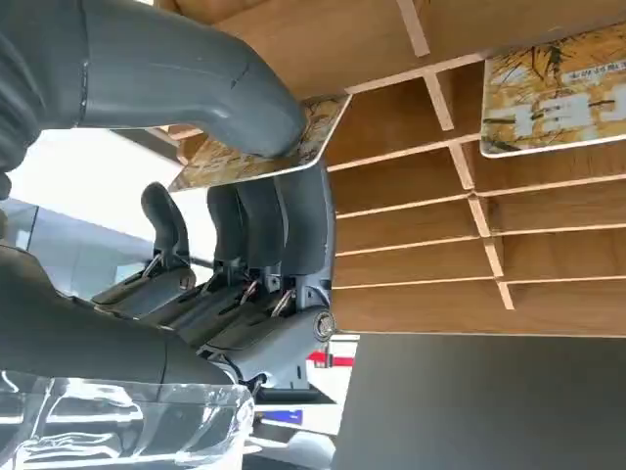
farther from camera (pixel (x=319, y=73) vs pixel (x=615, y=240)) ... Pixel (x=615, y=240).
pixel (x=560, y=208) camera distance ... 0.158 m.
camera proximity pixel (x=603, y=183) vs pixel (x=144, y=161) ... Pixel (x=603, y=183).
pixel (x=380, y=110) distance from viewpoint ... 0.158 m.
